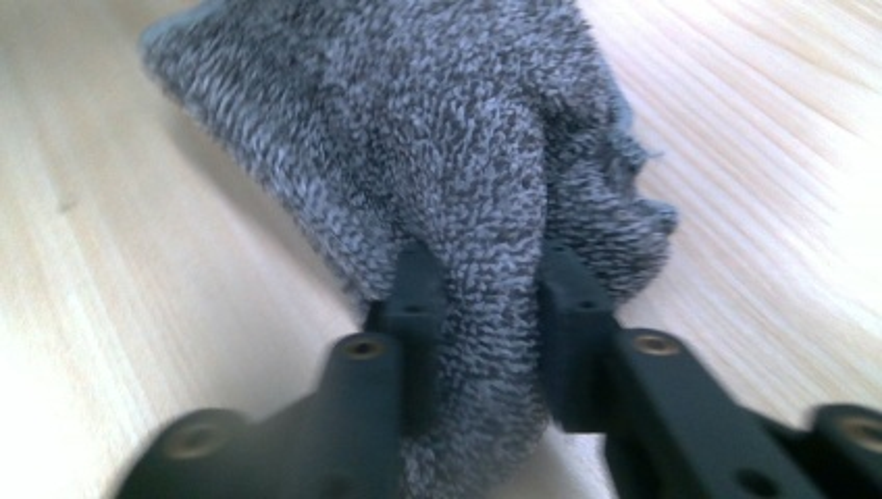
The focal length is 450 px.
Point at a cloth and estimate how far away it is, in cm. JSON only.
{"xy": [458, 156], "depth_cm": 9.2}
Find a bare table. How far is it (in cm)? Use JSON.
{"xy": [125, 312], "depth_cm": 11.8}
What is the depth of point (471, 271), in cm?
8.7
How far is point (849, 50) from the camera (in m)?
0.153
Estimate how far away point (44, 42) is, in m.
0.159
